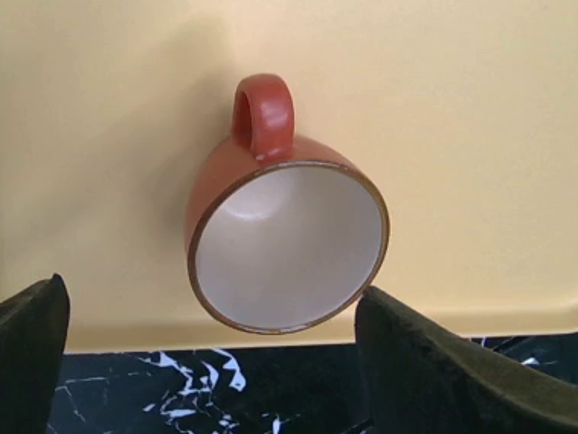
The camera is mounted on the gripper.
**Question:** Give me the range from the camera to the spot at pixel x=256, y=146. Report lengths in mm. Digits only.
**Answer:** 170

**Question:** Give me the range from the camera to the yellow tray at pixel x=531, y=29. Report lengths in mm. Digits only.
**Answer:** 233

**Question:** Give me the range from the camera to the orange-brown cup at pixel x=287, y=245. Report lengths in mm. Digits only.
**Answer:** 214

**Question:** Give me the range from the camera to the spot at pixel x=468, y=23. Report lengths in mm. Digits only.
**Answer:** 224

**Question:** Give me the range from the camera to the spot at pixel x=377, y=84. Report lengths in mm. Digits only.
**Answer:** 226

